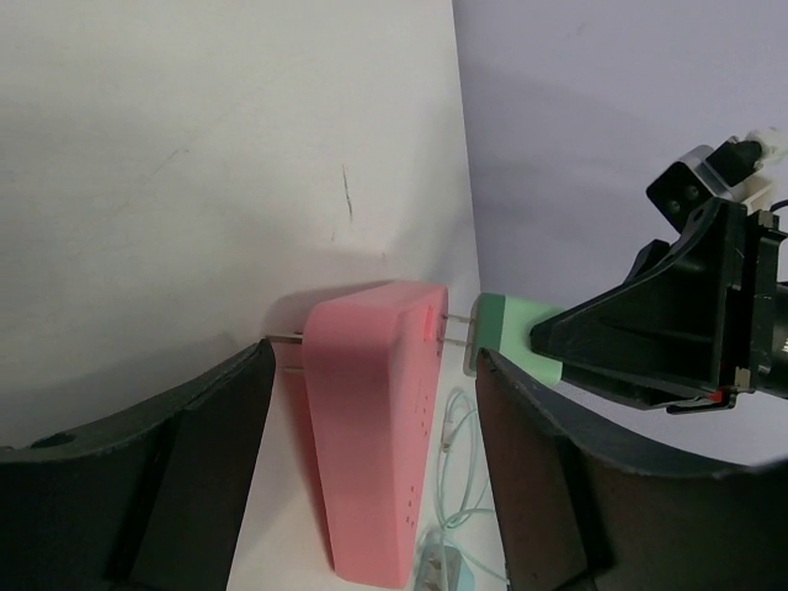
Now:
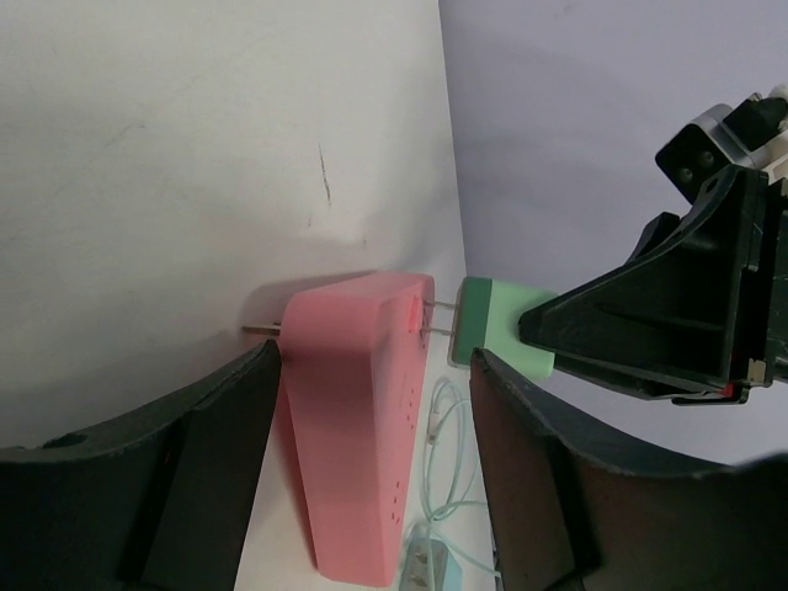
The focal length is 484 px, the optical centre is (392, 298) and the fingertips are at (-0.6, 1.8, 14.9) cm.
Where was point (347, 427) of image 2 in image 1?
[367, 430]
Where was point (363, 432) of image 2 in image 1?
[379, 434]
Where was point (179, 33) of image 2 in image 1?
[220, 64]
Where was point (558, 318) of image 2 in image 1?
[565, 330]
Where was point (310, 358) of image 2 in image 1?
[330, 364]
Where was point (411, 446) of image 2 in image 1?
[425, 452]
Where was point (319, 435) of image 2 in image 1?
[337, 436]
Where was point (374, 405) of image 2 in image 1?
[390, 409]
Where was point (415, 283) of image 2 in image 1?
[430, 294]
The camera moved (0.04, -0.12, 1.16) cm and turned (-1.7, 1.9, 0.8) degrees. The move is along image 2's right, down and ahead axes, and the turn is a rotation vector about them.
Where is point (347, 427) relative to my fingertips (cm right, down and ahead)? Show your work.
Match in image 1: (367, 430)
Lens distortion: small, but there's too little parallax to triangulate reliably
Estimated depth ≈ 16.1 cm
Right of the camera = (x − centre x) × depth / focal length = (347 − 392) × 16.1 / 484 = -1.5 cm
Down from the camera = (y − centre y) × depth / focal length = (427 − 298) × 16.1 / 484 = 4.3 cm
From the fingertips = (right, down, depth) − fingertips = (-1.5, 4.3, 16.1) − (-0.6, 1.8, 14.9) = (-0.9, 2.5, 1.2) cm
Between the fingers? no
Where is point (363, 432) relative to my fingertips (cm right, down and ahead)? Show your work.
Match in image 1: (379, 434)
Lens distortion: small
Corrected for the turn = (379, 434) rotated by (1.7, -1.9, -0.8) degrees = (365, 419)
Disparity in y = 419 − 432 = -13 px
Pixels from centre = 419 − 298 = 121 px
Depth = (focal length × move down − pixels from centre × move ahead) / disparity = (484 × (-0.12) − 121 × 1.16) / (-13) = (-58.08 − 140.36) / (-13) = -198.44 / (-13) = 15.3 cm
Right of the camera = (x − centre x) × depth / focal length = (363 − 392) × 15.3 / 484 = -0.9 cm
Down from the camera = (y − centre y) × depth / focal length = (432 − 298) × 15.3 / 484 = 4.2 cm
From the fingertips = (right, down, depth) − fingertips = (-0.9, 4.2, 15.3) − (-0.6, 1.8, 14.9) = (-0.3, 2.4, 0.4) cm
Between the fingers? maybe
